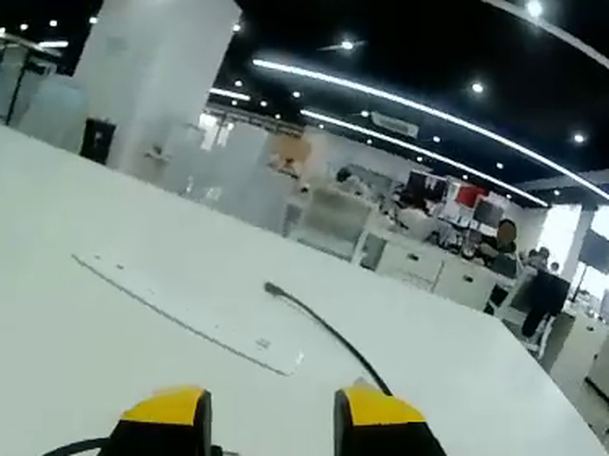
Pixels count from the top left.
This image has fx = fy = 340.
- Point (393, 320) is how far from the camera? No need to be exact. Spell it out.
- five hundred sixty-three millimetres
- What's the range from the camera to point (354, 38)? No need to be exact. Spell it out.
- three thousand seven hundred ninety-five millimetres
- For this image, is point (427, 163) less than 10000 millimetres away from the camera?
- yes
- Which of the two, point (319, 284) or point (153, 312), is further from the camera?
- point (319, 284)
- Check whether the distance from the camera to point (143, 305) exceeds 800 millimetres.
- no
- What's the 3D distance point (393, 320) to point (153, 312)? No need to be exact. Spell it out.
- four hundred millimetres
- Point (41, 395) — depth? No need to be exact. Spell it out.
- one hundred forty-nine millimetres
